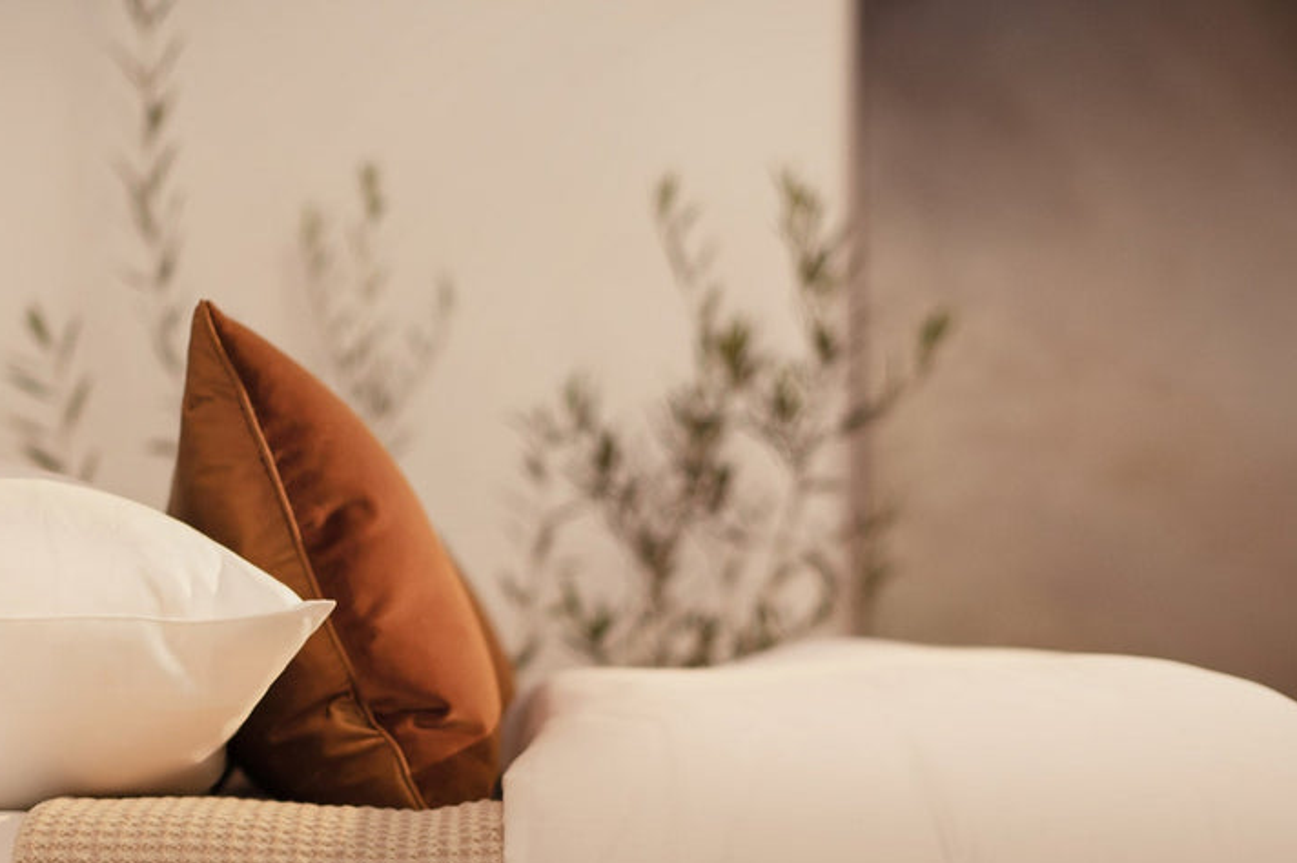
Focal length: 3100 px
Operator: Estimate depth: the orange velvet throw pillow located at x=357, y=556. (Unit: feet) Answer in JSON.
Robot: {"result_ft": 5.6}
